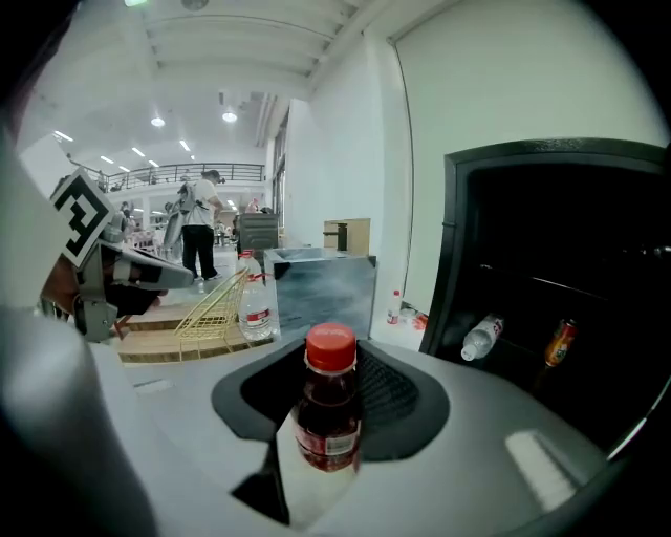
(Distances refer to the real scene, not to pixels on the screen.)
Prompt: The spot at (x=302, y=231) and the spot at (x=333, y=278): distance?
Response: Roughly 146.5 centimetres.

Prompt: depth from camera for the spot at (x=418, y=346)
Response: Roughly 70.4 centimetres.

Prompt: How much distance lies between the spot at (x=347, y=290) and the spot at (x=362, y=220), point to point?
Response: Roughly 45.7 centimetres.

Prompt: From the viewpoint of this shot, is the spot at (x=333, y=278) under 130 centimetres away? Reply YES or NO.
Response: YES.

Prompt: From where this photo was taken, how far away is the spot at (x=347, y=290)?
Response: Roughly 78.4 centimetres.

